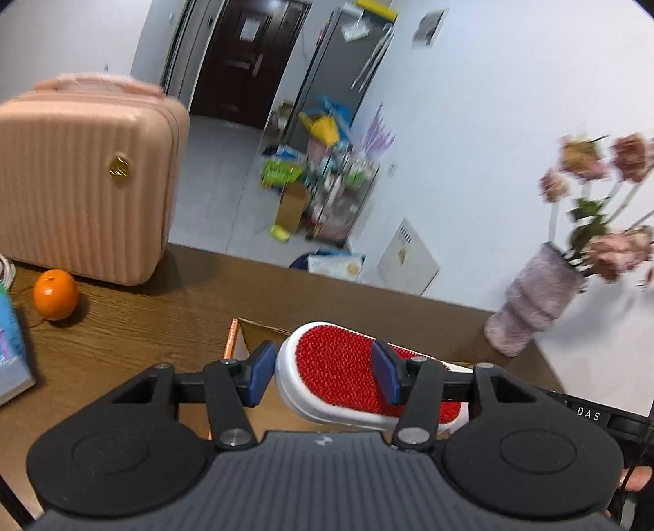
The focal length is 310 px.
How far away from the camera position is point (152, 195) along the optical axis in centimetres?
27.6

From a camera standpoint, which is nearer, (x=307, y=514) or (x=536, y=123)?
(x=307, y=514)

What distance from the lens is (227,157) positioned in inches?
113.13

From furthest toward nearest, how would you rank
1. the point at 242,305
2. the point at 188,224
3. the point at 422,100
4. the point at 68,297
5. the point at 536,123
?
1. the point at 188,224
2. the point at 422,100
3. the point at 536,123
4. the point at 242,305
5. the point at 68,297

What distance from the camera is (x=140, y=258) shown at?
0.31 meters

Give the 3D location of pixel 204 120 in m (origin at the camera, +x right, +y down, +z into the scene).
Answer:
(-1.709, -2.143, 3.682)

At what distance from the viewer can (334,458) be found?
53 millimetres

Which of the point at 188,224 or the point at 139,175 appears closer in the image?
the point at 139,175

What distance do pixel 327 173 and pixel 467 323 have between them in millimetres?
1712

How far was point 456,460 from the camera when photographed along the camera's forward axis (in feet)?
0.16

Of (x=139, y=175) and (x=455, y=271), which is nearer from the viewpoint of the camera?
(x=139, y=175)

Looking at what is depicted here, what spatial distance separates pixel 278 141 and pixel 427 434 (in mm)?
3481

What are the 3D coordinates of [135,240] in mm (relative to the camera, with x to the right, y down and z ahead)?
(-214, -37, 297)

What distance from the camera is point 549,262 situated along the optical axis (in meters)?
0.46

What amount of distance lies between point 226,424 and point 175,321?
321 mm

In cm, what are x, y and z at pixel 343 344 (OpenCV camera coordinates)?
(1.0, 3.7, 15.4)

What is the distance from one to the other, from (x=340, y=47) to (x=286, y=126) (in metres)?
0.95

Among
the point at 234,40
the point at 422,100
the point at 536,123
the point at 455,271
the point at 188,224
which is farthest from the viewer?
the point at 234,40

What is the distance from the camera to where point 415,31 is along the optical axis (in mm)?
1657

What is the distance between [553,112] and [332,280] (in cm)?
91.3

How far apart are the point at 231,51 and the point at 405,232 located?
375.5cm

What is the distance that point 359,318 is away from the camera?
18.89 inches

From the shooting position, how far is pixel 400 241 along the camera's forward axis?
146.5 cm
